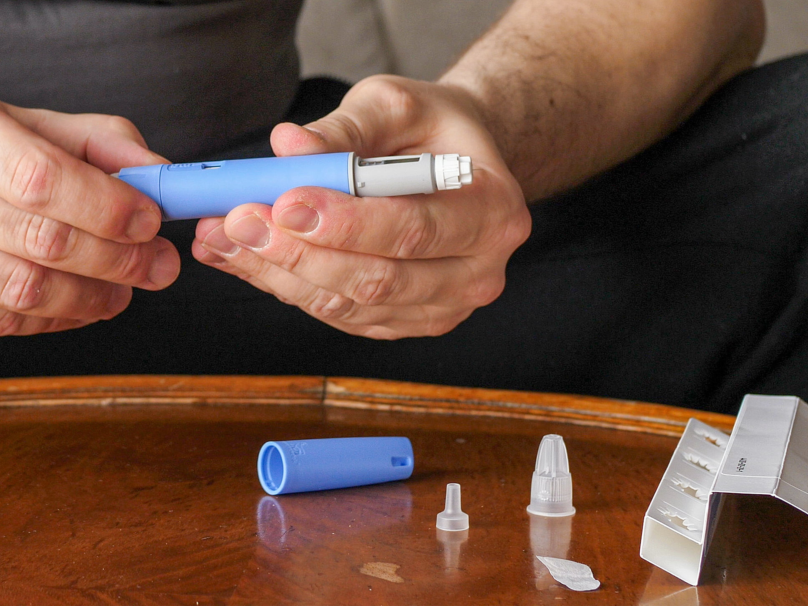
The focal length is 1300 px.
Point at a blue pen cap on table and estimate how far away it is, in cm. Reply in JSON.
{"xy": [333, 462], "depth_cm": 48.0}
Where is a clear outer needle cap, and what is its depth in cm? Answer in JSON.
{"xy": [552, 480], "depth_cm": 46.1}
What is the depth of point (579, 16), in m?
0.698
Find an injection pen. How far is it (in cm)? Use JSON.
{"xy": [291, 174], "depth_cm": 48.5}
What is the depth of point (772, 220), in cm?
69.6
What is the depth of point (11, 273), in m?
0.510
